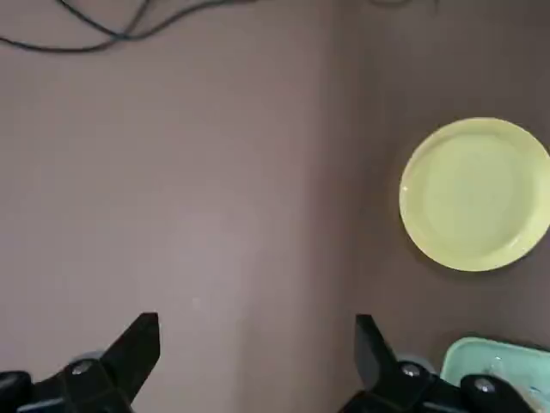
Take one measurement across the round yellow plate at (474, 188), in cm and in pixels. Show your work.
True size ≈ 18.8 cm
Opposite edges: (474, 118), (474, 270)
Size in pixels = 270 − 118 = 152 px
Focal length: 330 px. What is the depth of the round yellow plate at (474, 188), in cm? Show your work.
Depth = focal length × true size ÷ size in pixels = 330 × 18.8 ÷ 152 = 40.8 cm
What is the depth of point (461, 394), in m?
0.09
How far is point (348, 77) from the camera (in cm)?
41.8
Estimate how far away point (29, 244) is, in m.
0.46
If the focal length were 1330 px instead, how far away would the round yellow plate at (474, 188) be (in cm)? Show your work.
Depth = focal length × true size ÷ size in pixels = 1330 × 18.8 ÷ 152 = 164.5 cm
